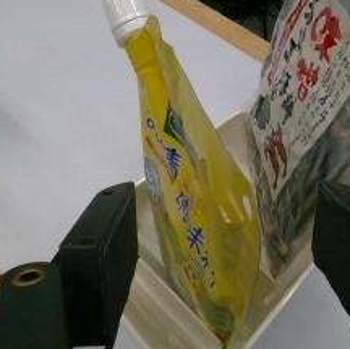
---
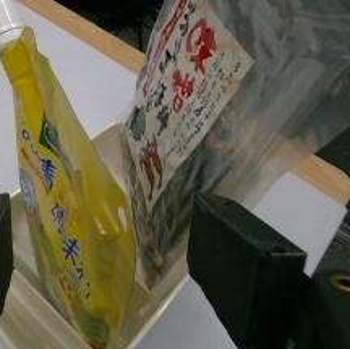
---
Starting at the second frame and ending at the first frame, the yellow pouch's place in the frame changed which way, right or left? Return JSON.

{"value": "right"}

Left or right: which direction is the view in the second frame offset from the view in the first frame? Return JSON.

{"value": "right"}

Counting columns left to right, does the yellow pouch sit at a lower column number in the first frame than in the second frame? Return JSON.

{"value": "no"}

